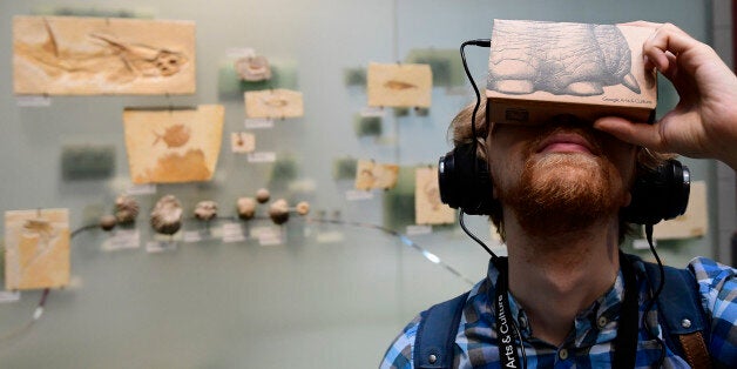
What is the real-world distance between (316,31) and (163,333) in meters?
1.33

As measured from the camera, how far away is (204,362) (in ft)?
7.49

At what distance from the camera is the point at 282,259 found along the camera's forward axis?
237 centimetres

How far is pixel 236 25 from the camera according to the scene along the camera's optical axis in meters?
2.34

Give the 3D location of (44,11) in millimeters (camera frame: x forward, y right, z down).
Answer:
(2184, -1197, -639)

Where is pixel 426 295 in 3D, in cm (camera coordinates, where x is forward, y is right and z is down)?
(250, 25, 47)

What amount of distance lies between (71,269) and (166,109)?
2.26 ft

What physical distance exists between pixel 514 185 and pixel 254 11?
1.62 meters

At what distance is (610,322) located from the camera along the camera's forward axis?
107cm

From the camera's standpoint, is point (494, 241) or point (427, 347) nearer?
point (427, 347)

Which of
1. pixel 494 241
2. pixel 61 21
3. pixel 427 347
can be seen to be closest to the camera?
pixel 427 347

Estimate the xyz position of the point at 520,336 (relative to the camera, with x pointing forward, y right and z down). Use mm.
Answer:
(1080, 277, 277)

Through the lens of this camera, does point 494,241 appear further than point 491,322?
Yes

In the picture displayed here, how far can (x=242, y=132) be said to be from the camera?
91.9 inches

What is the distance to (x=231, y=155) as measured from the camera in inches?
91.7

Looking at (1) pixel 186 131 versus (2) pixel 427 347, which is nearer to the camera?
(2) pixel 427 347

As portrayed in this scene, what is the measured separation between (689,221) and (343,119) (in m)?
1.67

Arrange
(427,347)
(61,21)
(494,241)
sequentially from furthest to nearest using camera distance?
(494,241) → (61,21) → (427,347)

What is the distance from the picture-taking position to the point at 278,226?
7.73 ft

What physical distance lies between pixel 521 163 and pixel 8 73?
1.97 meters

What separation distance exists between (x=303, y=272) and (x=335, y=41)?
0.95 m

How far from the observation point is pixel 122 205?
2213mm

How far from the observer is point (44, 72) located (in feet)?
7.12
